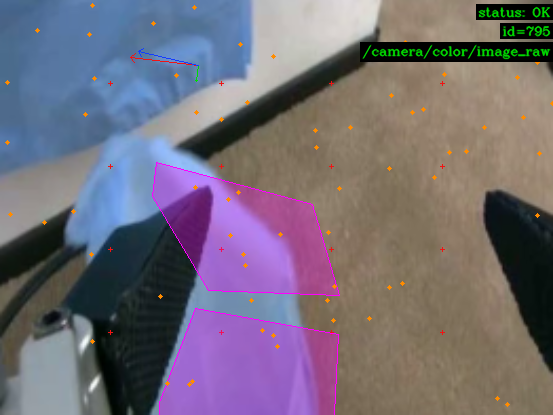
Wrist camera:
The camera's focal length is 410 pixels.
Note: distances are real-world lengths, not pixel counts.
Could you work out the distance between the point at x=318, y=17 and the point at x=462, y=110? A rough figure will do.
33 centimetres

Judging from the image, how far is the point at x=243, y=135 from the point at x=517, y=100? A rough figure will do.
56 centimetres

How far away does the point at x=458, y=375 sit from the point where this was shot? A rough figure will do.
55 centimetres

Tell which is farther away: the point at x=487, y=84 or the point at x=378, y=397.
the point at x=487, y=84

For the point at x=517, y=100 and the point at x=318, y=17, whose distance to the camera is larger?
the point at x=517, y=100

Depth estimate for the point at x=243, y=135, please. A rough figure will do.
71 centimetres

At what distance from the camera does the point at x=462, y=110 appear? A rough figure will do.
77 centimetres

